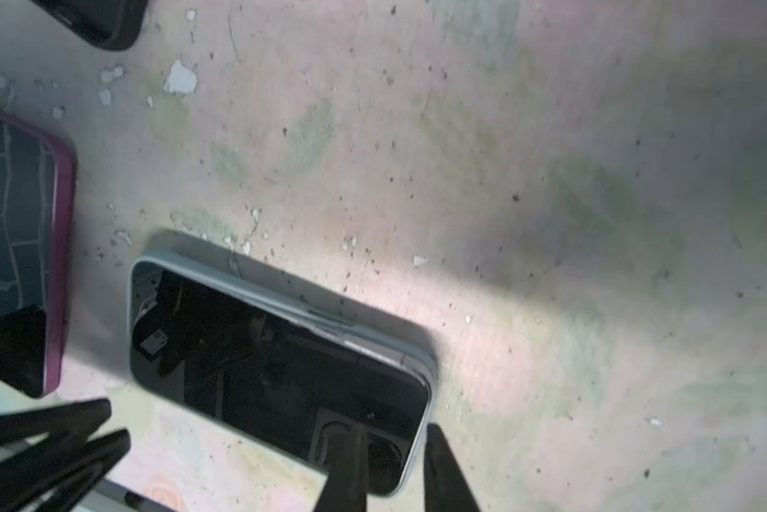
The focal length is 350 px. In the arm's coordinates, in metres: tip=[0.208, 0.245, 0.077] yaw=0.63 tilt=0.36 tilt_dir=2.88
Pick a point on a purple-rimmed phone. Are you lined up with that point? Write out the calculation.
Purple-rimmed phone: pixel (8, 244)
Spot straight below the gripper: (420, 332)
Error right in the image ~ -0.217 m
Error up in the image ~ 0.030 m
Image right, in the arm's axes = (cos(yaw), sin(yaw)) = (cos(0.63), sin(0.63)) = (0.808, 0.589)
Image up, in the arm's axes = (-sin(yaw), cos(yaw)) = (-0.589, 0.808)
Move = error right * image right + error up * image up = -0.217 * (0.808, 0.589) + 0.030 * (-0.589, 0.808) = (-0.193, -0.104) m
Target = tip + move = (0.208, 0.245) + (-0.193, -0.104) = (0.015, 0.141) m
Length of the move = sqrt((-0.193)**2 + (-0.104)**2) = 0.219 m
Lined up (within 0.02 m)? 0.219 >= 0.02, so no
